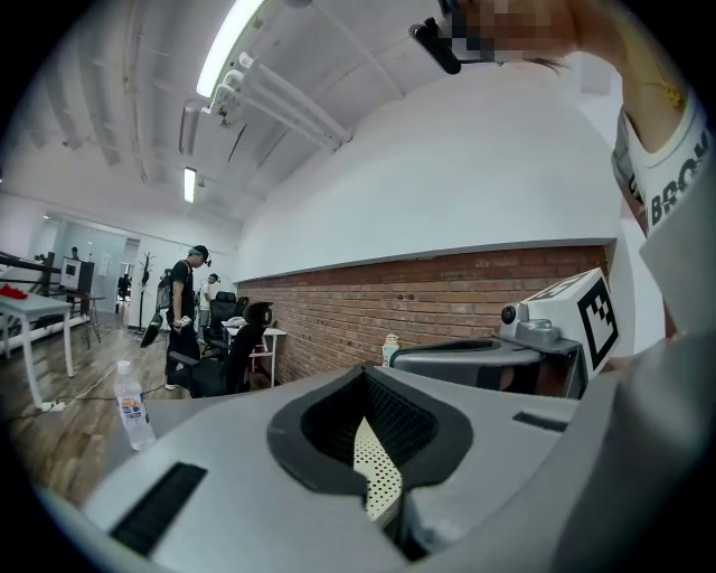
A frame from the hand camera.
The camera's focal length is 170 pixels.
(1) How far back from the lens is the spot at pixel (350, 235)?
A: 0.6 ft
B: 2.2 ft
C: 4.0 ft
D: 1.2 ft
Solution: C
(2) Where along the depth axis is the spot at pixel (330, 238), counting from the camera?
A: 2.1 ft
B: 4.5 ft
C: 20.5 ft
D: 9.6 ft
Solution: B
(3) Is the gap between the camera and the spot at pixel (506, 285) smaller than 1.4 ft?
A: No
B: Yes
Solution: A
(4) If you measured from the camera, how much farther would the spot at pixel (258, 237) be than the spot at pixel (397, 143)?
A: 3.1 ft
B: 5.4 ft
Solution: B
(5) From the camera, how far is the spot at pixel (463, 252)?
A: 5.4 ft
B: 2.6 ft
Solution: B
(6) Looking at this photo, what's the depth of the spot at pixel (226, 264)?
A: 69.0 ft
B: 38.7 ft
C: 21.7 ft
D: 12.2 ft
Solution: D
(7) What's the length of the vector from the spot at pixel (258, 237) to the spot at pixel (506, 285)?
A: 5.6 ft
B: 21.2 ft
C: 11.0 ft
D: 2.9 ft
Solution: C
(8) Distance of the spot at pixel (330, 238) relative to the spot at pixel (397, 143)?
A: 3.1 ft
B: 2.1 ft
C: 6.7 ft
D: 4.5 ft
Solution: A
